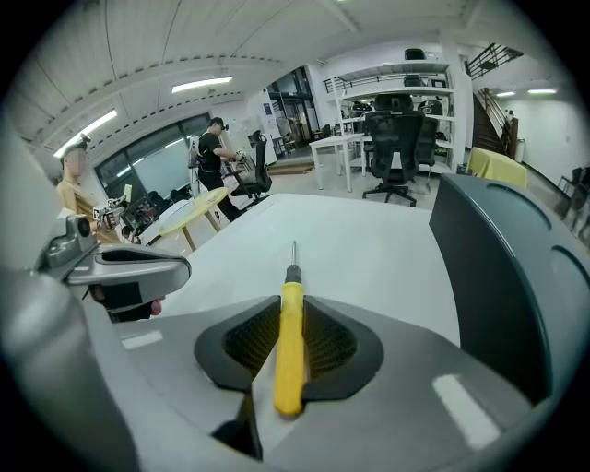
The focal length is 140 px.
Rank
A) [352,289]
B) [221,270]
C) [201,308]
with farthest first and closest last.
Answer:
[221,270] > [201,308] > [352,289]

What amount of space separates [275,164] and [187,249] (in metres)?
3.55

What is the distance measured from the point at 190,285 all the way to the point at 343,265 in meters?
0.22

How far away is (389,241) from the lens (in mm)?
145

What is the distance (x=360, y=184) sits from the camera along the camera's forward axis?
6.705ft

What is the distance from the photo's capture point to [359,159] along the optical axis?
2556 millimetres

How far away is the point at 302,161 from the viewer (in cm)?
369.7

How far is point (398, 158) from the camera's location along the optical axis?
1018 millimetres

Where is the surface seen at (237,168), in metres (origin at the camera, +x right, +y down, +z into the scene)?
(-0.790, -0.873, 1.772)

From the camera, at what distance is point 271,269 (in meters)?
0.16

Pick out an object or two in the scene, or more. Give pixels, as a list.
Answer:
- yellow handle (289, 342)

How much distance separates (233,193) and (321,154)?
3.44 meters

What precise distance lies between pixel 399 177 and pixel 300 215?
142.1 cm

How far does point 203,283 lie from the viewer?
171 mm

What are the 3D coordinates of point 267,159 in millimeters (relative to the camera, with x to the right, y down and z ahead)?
(-874, -2396, 4307)

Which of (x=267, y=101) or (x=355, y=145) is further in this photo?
(x=267, y=101)

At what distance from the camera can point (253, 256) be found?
18.8 centimetres

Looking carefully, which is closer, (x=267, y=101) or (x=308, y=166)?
(x=308, y=166)
